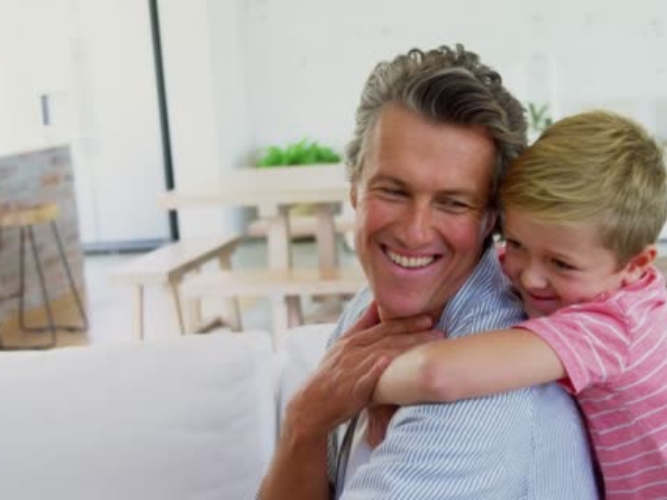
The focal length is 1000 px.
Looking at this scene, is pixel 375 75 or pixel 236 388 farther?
pixel 236 388

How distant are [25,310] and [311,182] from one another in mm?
2394

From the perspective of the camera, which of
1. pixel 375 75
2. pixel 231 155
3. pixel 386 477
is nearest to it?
pixel 386 477

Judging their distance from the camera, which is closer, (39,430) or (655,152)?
(655,152)

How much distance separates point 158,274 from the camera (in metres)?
4.46

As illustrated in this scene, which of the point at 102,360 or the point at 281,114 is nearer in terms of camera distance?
the point at 102,360

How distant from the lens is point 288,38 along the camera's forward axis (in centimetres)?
887

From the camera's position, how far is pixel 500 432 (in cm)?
107

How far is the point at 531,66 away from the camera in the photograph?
28.1ft

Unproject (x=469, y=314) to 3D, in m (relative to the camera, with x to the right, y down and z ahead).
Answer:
(0.17, 0.08, 1.23)

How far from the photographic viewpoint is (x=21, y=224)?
541 cm

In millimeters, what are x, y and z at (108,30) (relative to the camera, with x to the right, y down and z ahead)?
(-1851, -1807, 8255)

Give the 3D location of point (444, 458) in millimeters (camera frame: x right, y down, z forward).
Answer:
(119, 223, 1066)

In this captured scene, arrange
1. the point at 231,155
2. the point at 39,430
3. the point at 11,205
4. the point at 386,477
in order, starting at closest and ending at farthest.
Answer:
the point at 386,477, the point at 39,430, the point at 11,205, the point at 231,155

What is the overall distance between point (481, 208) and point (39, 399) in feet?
2.89

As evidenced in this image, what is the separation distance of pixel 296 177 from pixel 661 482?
3.69m

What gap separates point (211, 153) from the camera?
26.1ft

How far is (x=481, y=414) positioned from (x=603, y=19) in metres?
7.93

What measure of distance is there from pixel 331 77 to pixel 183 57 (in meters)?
1.52

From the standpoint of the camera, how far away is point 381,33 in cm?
878

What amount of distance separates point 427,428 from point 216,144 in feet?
23.0

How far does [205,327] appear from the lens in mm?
5106

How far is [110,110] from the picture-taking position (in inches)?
332
